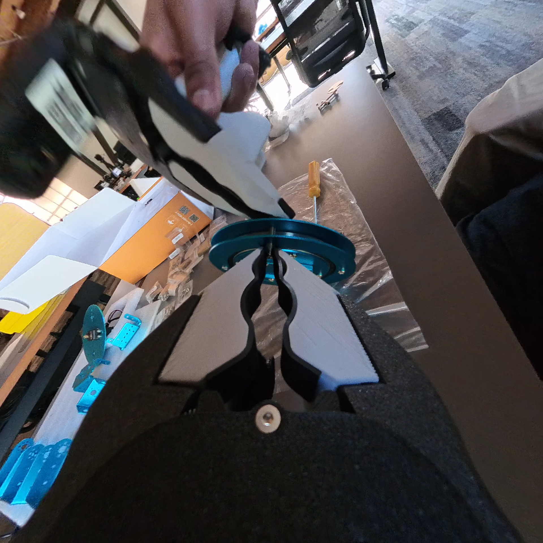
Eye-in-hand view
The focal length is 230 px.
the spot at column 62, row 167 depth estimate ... 154 mm
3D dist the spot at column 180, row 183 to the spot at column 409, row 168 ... 237 mm
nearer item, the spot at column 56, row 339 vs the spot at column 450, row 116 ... the spot at column 56, row 339
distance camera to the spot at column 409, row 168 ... 249 mm
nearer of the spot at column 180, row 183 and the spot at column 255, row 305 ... the spot at column 255, row 305
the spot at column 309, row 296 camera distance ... 94 mm
